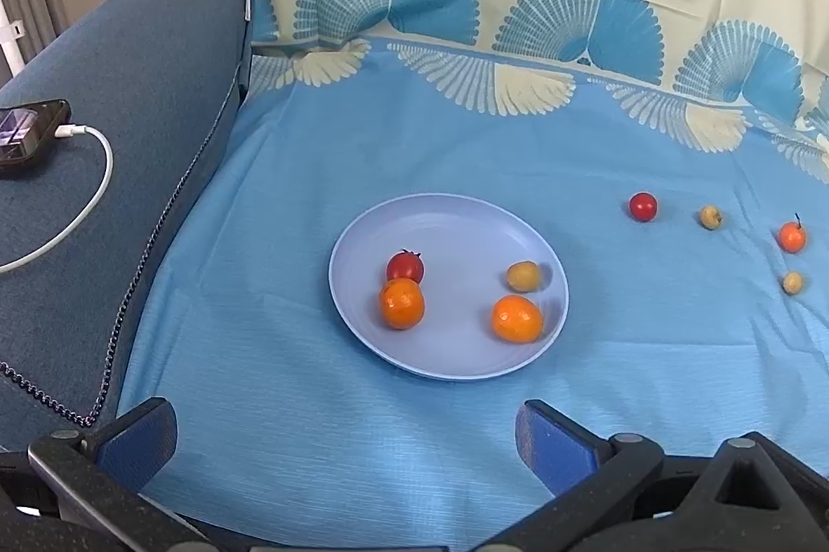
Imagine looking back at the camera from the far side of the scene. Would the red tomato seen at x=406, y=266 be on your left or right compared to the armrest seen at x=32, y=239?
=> left
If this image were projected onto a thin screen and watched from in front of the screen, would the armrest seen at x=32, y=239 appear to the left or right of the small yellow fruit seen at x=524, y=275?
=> left
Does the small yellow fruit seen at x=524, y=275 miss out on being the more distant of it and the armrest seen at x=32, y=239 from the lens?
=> no
